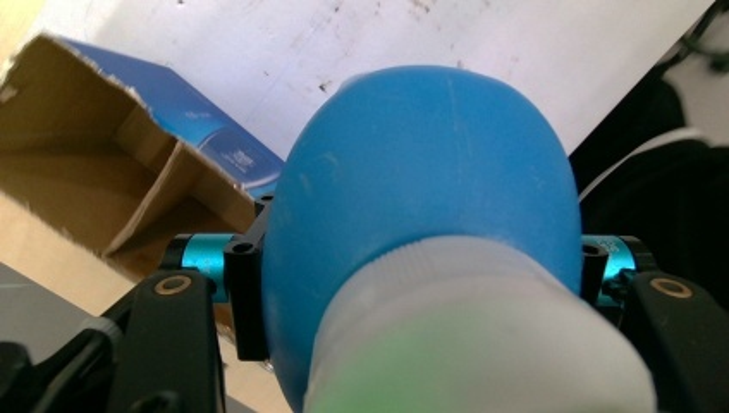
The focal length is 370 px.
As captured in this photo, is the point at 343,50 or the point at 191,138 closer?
the point at 191,138

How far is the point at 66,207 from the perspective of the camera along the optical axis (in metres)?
0.259

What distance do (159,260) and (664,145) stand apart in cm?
61.5

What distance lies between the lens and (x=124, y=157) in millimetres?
373

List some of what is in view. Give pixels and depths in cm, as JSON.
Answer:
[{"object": "blue plastic bottle", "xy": [422, 207], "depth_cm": 7.8}, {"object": "open blue cardboard box", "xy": [105, 181], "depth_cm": 31.8}]

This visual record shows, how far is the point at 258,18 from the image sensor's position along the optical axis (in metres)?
0.366

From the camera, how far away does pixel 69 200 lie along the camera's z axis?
267mm

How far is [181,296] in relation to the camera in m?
0.080

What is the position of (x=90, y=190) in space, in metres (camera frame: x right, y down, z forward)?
(-0.218, -0.013, 0.293)

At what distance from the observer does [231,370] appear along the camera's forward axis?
1.557ft

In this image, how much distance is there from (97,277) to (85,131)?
19.6 centimetres

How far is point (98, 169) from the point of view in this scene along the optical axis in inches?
12.78

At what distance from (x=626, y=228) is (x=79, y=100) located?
1.976 ft

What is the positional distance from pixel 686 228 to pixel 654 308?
483 millimetres

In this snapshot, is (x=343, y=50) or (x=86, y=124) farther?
(x=343, y=50)

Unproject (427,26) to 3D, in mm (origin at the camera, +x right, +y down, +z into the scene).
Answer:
(63, -183, 377)

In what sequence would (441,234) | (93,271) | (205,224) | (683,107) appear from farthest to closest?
(683,107) → (93,271) → (205,224) → (441,234)

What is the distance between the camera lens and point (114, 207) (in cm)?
29.9
